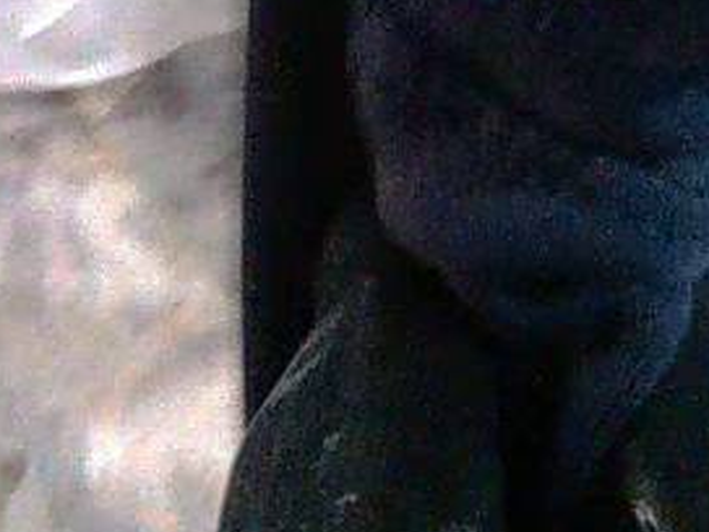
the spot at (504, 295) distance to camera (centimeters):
6.3
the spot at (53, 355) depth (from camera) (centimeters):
91.7
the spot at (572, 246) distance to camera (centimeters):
6.0
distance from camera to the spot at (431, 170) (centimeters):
6.5
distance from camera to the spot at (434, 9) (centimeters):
6.3
